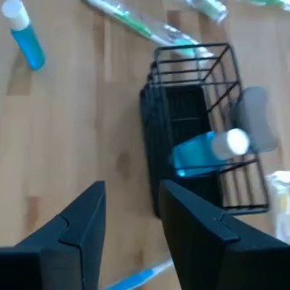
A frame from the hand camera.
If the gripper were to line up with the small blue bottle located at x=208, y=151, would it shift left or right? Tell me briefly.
From what I can see, right.
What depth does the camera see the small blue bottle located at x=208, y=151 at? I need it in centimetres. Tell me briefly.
24.2 centimetres, roughly.
